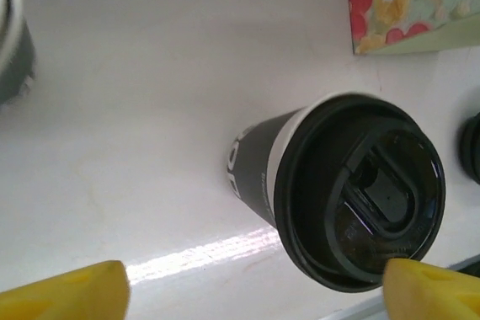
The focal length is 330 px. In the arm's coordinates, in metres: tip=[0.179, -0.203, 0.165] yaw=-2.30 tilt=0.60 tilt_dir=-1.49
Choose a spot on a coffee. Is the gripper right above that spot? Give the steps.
Coffee: pixel (350, 192)
Spot straight below the gripper: (163, 201)
Error right in the picture ≈ 0.052 m
Error up in the picture ≈ 0.018 m
Picture right, in the arm's axes = (cos(yaw), sin(yaw)) = (cos(-2.30), sin(-2.30)) = (-0.666, -0.746)
Picture up, in the arm's axes = (-sin(yaw), cos(yaw)) = (0.746, -0.666)
Move = error right × picture right + error up × picture up = 0.052 × (-0.666, -0.746) + 0.018 × (0.746, -0.666) = (-0.021, -0.051) m
Target = tip + move = (0.179, -0.203) + (-0.021, -0.051) = (0.158, -0.254) m
Distance to move = √((-0.021)² + (-0.051)²) = 0.055 m
Lined up (within 0.02 m)? 0.055 ≥ 0.02, so no
